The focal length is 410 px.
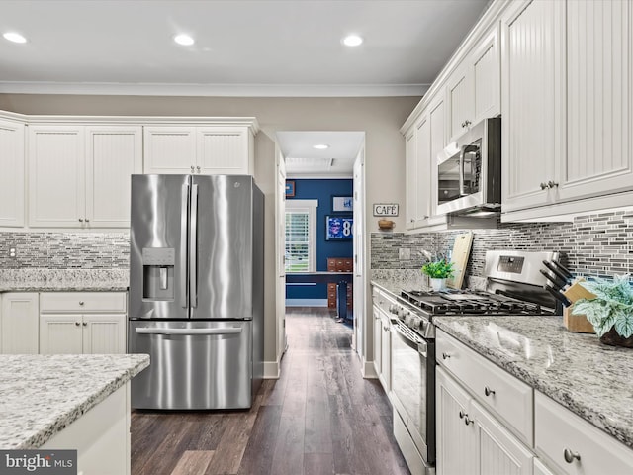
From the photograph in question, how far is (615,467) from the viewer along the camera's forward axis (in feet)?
2.56

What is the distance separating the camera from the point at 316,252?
8.49m

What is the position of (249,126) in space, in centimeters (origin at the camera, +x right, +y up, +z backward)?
(-60, 100, -372)

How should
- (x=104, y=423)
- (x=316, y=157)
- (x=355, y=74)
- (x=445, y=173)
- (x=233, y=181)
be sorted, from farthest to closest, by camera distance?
(x=316, y=157), (x=355, y=74), (x=233, y=181), (x=445, y=173), (x=104, y=423)

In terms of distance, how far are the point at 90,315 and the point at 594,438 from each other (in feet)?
11.6

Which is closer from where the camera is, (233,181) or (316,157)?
(233,181)

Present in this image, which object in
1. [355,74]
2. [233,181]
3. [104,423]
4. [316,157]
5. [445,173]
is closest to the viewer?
[104,423]

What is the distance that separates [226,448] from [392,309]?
137 centimetres

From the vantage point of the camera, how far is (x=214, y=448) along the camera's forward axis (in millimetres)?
2561

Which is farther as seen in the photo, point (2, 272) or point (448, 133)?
point (2, 272)

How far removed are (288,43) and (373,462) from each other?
2.90m

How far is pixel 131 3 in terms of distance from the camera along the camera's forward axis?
104 inches

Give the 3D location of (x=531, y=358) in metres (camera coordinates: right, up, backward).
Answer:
(0.62, -0.35, -1.19)

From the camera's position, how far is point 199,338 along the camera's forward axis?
123 inches

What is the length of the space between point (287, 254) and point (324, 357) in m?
4.17

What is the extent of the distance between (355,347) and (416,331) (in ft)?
9.42

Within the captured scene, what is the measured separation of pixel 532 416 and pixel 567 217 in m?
0.97

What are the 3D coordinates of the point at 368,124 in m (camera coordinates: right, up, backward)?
(0.51, 1.11, -4.07)

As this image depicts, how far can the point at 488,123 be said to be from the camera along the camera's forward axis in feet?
6.63

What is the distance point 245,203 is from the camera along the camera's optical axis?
317 cm

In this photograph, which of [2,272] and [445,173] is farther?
[2,272]

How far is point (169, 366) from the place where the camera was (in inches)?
123

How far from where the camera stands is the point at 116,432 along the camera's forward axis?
1.03 metres
